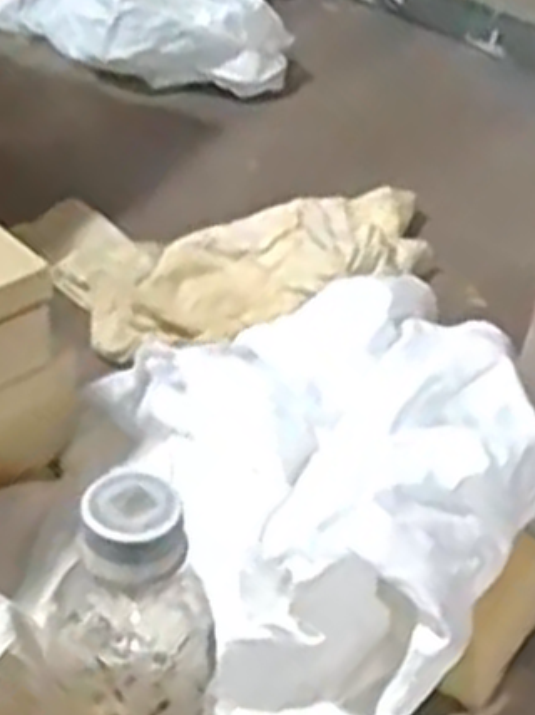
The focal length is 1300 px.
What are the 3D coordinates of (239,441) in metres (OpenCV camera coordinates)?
(-0.011, 0.033, 0.508)

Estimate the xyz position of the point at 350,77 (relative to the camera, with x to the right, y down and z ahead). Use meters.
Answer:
(0.057, -0.190, 0.916)

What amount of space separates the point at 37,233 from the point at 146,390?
6.97 inches

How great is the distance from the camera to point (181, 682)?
0.391 metres

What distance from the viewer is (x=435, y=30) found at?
0.973 m

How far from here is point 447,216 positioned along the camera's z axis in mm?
808

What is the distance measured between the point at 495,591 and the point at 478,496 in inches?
2.47

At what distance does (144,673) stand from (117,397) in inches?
10.12

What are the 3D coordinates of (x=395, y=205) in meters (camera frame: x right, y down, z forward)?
(0.075, -0.088, 0.770)

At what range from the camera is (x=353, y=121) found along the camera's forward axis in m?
0.865

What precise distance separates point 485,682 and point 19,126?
20.28 inches

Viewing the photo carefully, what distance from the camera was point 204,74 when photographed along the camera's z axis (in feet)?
2.898

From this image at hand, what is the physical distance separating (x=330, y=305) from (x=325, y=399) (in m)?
0.073

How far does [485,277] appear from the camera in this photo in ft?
2.544

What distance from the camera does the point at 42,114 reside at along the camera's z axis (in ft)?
2.863

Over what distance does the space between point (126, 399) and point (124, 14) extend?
13.03 inches

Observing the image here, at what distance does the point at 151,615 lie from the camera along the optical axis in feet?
1.239

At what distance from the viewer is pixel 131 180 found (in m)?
0.932
